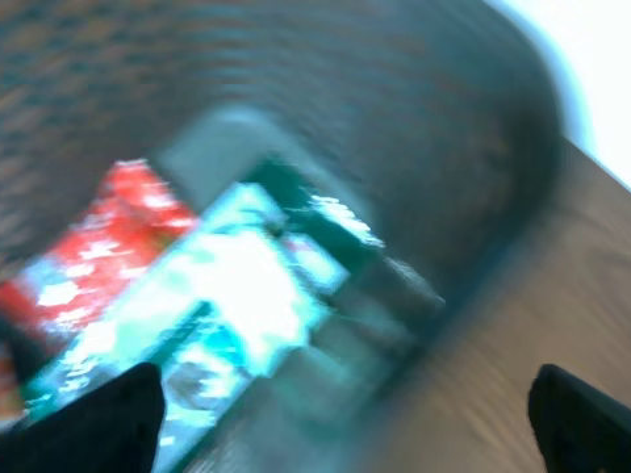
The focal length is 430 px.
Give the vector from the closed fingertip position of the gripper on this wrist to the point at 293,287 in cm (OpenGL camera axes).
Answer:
(-2.5, -1.3, -29.9)

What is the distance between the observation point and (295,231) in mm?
409

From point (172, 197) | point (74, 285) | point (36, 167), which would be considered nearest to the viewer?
point (36, 167)

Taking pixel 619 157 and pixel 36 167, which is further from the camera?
pixel 619 157

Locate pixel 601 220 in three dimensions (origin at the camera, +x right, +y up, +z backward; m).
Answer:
(0.339, 0.019, -0.482)

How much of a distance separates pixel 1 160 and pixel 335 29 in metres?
0.24

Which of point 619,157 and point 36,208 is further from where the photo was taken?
point 619,157

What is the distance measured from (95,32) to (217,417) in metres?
0.30

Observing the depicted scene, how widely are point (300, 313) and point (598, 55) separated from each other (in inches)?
15.52

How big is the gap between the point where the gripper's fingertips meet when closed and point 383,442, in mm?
369

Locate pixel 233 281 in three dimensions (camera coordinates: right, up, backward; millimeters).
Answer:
(-72, -40, -385)

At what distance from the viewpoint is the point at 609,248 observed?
47.5cm

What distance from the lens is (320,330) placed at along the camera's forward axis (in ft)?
1.28

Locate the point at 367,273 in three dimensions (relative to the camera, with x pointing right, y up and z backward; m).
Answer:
(0.050, -0.036, -0.409)

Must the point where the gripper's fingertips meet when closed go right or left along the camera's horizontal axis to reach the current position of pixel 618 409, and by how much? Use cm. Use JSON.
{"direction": "right", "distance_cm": 4.5}

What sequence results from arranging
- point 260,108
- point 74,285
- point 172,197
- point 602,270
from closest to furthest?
point 74,285, point 172,197, point 260,108, point 602,270

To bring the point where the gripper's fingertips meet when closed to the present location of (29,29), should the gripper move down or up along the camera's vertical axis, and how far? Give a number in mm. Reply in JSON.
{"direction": "up", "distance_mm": 145}

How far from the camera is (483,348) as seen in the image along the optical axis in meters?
0.44

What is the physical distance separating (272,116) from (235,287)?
0.18 m

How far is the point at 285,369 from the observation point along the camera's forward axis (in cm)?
38.2

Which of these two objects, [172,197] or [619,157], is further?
[619,157]

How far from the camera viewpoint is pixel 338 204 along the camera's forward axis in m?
0.42

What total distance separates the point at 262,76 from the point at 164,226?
0.16 metres

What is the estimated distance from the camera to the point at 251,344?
15.08 inches

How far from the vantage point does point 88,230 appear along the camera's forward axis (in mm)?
383

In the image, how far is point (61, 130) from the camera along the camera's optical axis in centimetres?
30.5

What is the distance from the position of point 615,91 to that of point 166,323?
501 millimetres
